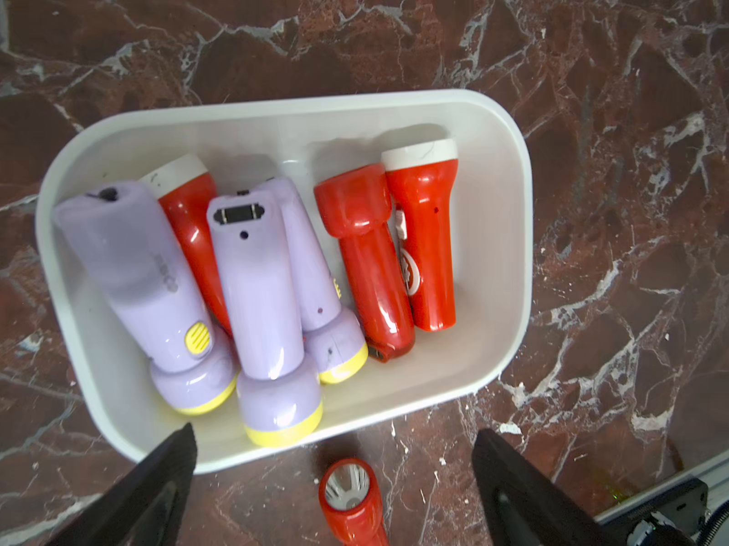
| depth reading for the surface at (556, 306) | 0.30 metres |
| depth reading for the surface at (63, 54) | 0.15 metres |
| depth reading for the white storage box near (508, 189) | 0.20 metres |
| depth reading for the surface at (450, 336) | 0.24 metres |
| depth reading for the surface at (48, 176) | 0.11 metres |
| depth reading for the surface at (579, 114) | 0.27 metres |
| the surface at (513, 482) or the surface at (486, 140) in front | The surface at (513, 482) |
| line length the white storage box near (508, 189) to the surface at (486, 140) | 0.03 metres |
